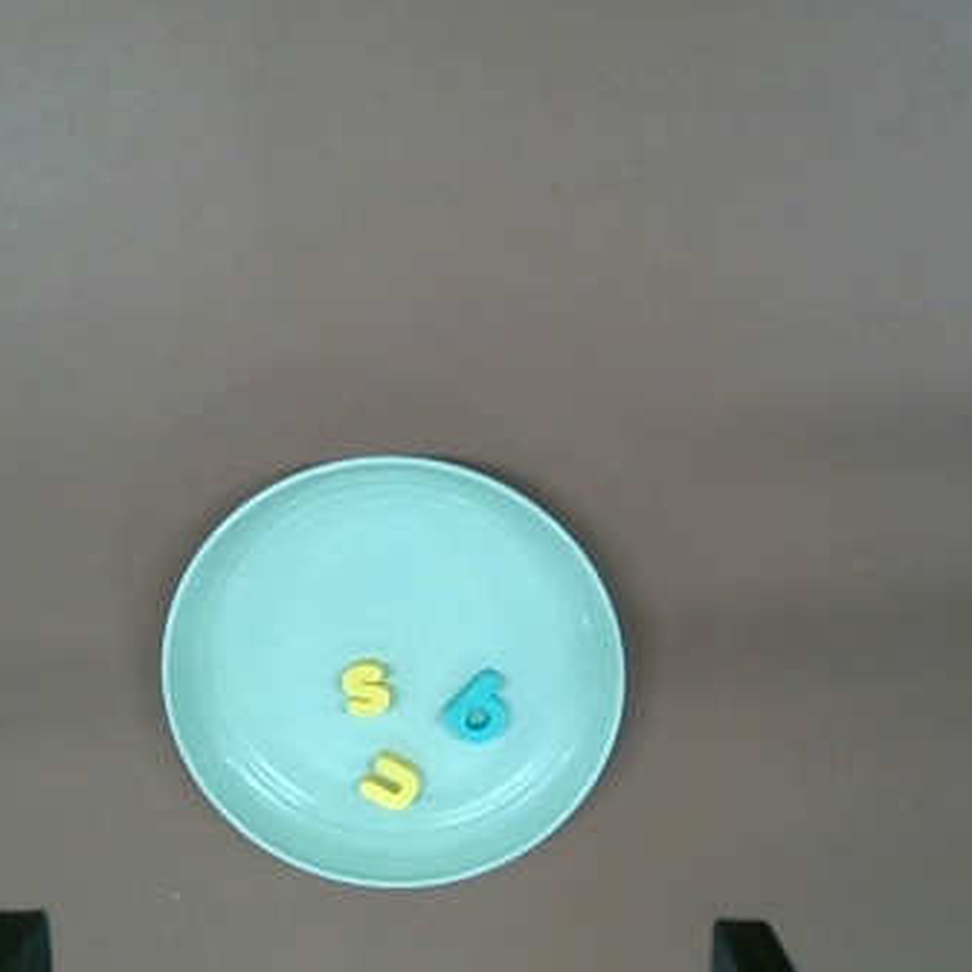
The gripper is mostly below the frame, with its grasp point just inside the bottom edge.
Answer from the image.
Compute the depth of the round mint-green plate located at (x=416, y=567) in camera coordinates.
Estimated at 48.7 cm.

how far up or down should you move the gripper, in its own frame, to line up on the round mint-green plate?
About 0.8 cm up.

